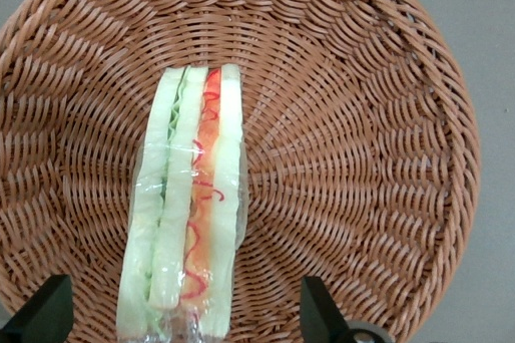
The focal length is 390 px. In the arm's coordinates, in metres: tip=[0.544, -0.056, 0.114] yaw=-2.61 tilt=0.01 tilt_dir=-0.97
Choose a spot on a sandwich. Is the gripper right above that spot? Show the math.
Sandwich: pixel (190, 202)
Spot straight below the gripper: (189, 282)
Gap right in the image ≈ 0.000 m
Gap up in the image ≈ 0.029 m
Image right, in the arm's axes = (cos(yaw), sin(yaw)) = (cos(-2.61), sin(-2.61)) = (-0.862, -0.507)
Image up, in the arm's axes = (-sin(yaw), cos(yaw)) = (0.507, -0.862)
Move = gap right × image right + gap up × image up = 0.000 × (-0.862, -0.507) + 0.029 × (0.507, -0.862) = (0.015, -0.025) m
Target = tip + move = (0.544, -0.056) + (0.015, -0.025) = (0.559, -0.081) m
Length of the move = √(0.015² + (-0.025)²) = 0.029 m
Lined up (within 0.02 m)? 0.029 ≥ 0.02, so no
